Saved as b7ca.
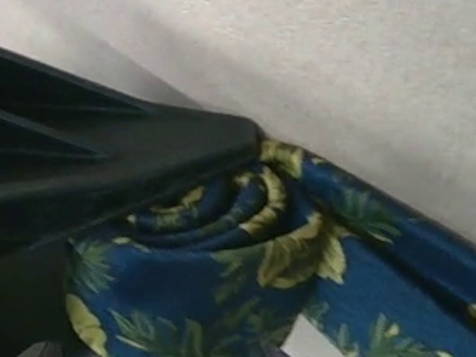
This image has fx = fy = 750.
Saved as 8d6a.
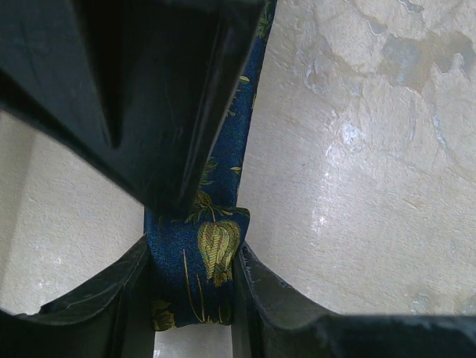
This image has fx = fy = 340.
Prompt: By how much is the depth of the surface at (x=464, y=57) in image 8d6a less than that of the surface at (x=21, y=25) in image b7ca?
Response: 7.7 centimeters

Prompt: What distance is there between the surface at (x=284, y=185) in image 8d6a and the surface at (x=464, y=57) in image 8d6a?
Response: 11.1 centimeters

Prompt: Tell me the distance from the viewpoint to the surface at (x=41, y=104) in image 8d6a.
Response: 7.1 centimeters

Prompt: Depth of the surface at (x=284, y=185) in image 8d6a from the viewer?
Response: 16.3 centimeters

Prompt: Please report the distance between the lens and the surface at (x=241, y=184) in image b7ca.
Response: 17.9 centimeters

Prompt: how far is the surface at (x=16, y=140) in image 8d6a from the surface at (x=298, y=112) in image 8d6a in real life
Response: 13.5 centimeters

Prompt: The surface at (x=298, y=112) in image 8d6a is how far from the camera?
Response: 16.6 centimeters

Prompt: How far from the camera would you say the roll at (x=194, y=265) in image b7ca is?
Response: 15.9 centimeters

